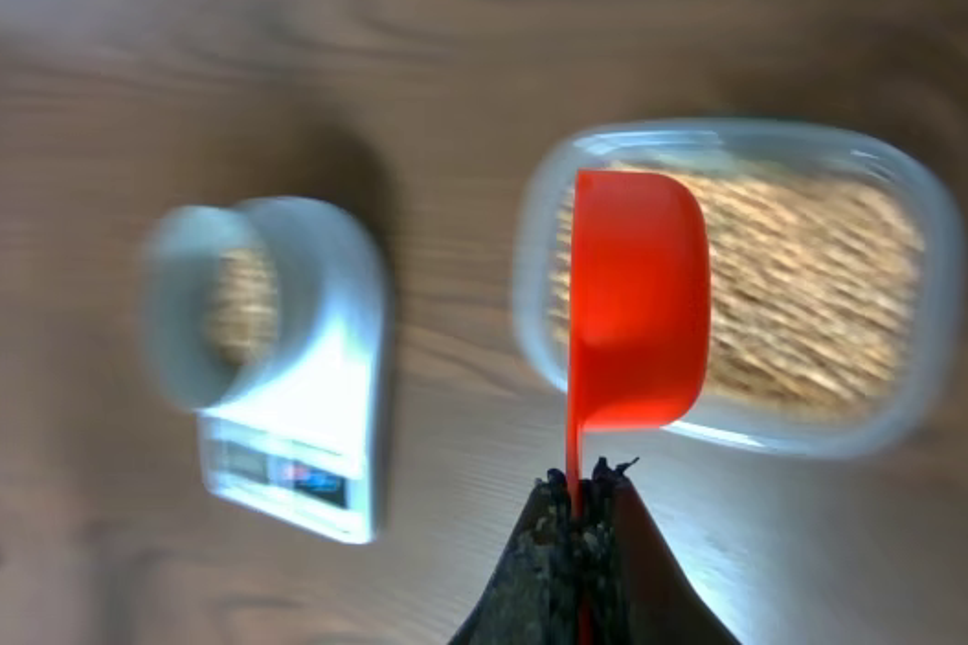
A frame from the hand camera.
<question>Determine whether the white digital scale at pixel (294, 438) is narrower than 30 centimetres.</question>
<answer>Yep.</answer>
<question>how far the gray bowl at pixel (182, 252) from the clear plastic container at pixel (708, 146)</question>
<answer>33.1 centimetres.</answer>
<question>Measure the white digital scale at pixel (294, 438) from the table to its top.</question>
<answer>8.1 centimetres.</answer>
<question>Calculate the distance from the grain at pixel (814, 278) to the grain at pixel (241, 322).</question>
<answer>33.6 centimetres.</answer>
